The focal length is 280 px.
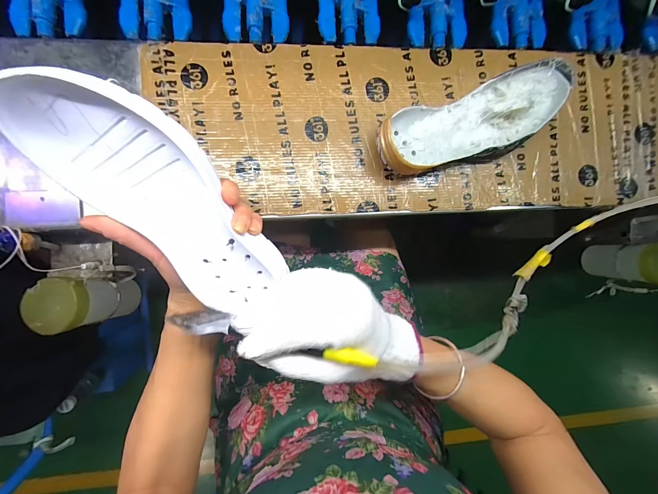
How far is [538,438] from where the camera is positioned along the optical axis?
0.277m

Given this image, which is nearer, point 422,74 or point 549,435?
point 549,435

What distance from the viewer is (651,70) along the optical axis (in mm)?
443

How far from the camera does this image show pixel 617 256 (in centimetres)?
54.8

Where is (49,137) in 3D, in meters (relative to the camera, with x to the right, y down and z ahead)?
(-0.196, -0.077, 0.198)

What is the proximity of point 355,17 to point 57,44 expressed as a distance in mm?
396

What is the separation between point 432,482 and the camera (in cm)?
20.4

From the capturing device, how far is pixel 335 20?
0.426 meters

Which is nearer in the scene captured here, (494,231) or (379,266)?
(379,266)

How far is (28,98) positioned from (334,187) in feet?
0.956

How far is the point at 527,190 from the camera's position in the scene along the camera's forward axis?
428 millimetres

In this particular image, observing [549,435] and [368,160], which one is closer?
[549,435]

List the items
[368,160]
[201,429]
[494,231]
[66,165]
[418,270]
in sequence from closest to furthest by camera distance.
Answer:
1. [66,165]
2. [201,429]
3. [368,160]
4. [494,231]
5. [418,270]

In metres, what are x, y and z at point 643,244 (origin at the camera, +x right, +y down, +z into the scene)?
(0.570, -0.004, 0.511)

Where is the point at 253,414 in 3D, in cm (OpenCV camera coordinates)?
(-9.8, 21.9, 36.9)

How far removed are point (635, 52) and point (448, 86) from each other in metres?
0.320

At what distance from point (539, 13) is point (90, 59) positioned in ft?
2.235

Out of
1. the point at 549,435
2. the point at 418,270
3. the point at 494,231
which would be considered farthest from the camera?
the point at 418,270

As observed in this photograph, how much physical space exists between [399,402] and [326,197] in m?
0.299

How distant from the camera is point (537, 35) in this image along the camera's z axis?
465mm

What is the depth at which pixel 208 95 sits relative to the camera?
37.2 cm

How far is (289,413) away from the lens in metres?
0.348

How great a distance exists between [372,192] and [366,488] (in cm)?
31.9
